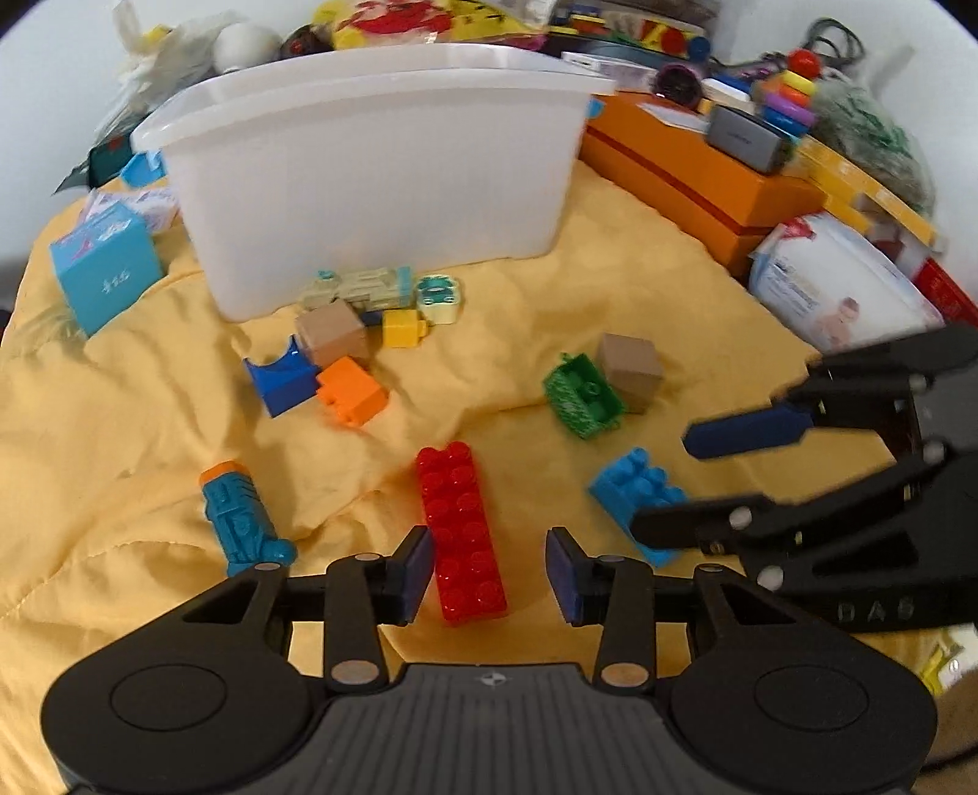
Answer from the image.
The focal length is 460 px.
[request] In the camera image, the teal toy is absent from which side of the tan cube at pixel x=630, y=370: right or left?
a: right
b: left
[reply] a: right
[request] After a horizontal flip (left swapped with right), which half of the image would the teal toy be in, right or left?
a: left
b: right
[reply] b: right
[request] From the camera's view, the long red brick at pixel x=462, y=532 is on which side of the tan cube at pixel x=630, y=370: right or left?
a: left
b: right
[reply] a: left
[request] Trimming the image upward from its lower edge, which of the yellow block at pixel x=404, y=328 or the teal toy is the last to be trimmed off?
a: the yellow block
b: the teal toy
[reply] a: the yellow block
